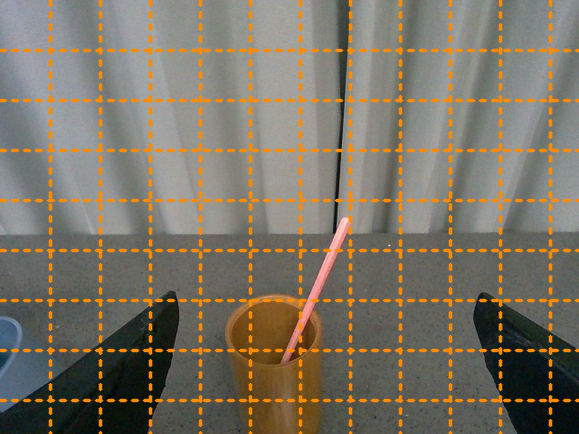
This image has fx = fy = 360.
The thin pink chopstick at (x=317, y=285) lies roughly 209 mm from the fingertips.
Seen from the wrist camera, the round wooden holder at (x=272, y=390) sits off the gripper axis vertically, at 188 mm down.
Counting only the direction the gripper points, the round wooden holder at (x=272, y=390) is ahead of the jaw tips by 103 mm.
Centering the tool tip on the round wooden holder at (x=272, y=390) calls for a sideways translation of 22 mm to the left.
